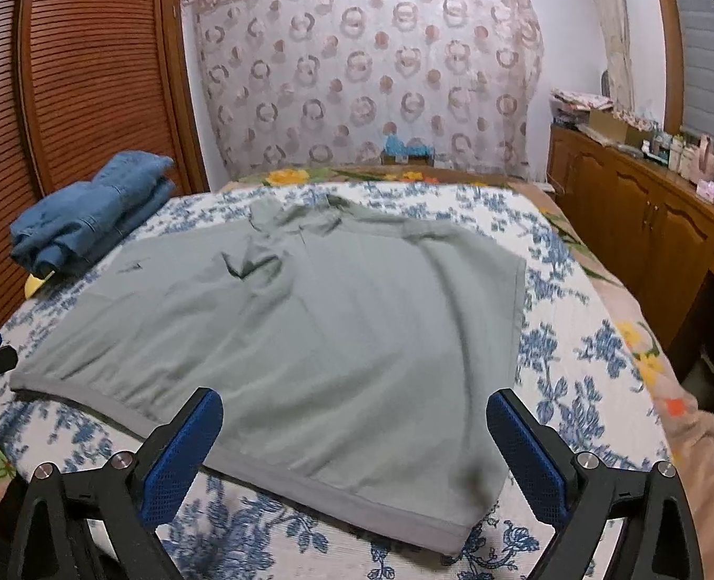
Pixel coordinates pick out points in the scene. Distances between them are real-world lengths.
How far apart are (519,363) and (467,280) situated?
0.09 meters

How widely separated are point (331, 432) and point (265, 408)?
0.124 feet

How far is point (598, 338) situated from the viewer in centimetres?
17.7

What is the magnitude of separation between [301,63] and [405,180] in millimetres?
1191

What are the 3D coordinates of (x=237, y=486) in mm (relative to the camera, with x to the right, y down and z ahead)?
(-55, 89, 122)

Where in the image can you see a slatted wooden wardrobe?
[68, 73]

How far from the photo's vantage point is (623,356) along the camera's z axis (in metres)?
0.16

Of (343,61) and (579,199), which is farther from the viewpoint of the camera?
(343,61)

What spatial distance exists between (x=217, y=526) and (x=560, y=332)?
0.742ft

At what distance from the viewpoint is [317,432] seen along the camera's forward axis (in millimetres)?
146

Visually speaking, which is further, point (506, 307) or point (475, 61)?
point (475, 61)

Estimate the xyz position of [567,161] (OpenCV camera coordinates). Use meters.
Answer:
(1.245, -0.768, 1.525)

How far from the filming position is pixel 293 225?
1.087ft

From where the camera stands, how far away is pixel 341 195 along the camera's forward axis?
39.5cm

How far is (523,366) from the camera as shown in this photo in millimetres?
169

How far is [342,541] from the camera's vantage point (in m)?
0.10

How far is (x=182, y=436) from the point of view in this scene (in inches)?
3.00

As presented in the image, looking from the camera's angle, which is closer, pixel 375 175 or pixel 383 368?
pixel 383 368
